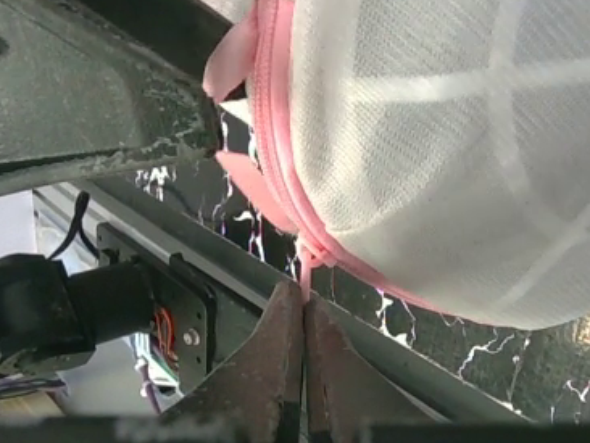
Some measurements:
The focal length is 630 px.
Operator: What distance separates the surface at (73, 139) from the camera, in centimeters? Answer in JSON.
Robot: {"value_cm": 11.0}
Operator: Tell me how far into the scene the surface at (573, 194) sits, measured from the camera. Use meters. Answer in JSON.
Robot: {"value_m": 0.126}
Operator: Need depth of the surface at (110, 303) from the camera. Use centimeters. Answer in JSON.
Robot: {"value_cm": 51.7}
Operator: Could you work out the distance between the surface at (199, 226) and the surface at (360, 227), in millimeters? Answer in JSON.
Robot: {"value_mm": 373}
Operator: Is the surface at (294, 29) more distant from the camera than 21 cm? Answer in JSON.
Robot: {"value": false}
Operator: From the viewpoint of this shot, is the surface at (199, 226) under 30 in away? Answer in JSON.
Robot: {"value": true}
